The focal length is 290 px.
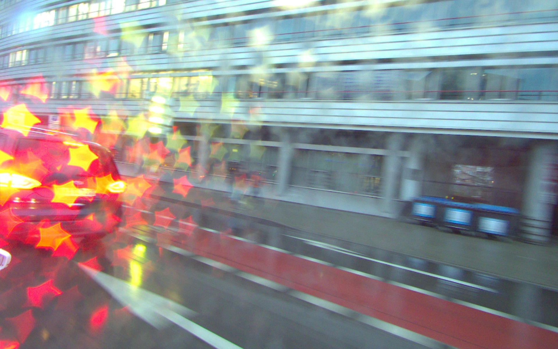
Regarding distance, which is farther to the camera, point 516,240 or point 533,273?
point 516,240

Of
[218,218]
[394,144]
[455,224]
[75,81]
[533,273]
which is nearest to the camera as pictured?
[533,273]

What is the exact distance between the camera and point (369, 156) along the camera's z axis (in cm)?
1590

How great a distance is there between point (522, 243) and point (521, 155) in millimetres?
6721

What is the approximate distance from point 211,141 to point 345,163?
9265 millimetres

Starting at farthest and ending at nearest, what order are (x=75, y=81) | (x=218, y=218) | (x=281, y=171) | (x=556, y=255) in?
1. (x=75, y=81)
2. (x=218, y=218)
3. (x=281, y=171)
4. (x=556, y=255)

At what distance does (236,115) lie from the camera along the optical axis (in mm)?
17677

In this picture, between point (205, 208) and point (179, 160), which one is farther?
point (179, 160)

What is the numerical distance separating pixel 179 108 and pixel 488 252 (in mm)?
16125

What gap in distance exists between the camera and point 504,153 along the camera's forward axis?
53.2ft

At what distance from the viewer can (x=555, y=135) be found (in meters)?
11.7

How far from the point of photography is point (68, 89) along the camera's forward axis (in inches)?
808

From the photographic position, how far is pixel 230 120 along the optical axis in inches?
707

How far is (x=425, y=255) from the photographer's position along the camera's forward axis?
817 centimetres

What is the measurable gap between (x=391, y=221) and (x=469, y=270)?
693 cm

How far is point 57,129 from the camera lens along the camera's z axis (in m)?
20.6

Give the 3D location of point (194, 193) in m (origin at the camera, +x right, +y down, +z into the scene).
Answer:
(-4.94, 0.64, 16.56)

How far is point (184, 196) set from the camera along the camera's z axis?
1479cm

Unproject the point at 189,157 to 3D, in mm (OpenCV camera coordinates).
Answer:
(-5481, -1446, 17363)

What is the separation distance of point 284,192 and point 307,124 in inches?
156

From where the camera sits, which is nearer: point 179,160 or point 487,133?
point 487,133

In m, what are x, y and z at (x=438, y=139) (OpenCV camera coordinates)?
(9.50, -2.47, 17.23)

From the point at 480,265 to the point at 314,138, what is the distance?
35.8 feet
